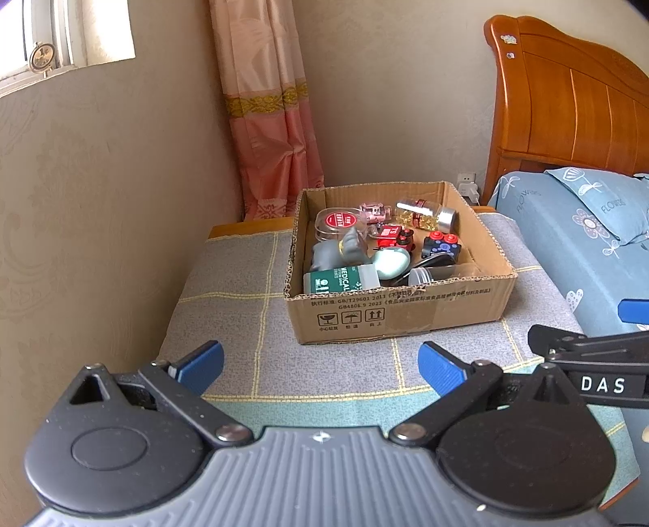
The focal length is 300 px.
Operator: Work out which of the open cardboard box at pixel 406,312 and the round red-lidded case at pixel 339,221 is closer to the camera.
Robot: open cardboard box
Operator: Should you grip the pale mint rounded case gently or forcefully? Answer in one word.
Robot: Gently
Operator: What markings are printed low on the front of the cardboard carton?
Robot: Three square handling symbols
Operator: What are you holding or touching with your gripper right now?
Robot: The gripper isn't holding or touching anything.
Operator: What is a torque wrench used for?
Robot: It is used to tighten bolts or nuts to a specific torque.
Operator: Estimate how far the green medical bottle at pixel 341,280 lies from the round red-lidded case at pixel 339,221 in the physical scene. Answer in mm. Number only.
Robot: 123
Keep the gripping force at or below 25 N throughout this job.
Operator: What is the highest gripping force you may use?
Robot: 25 N
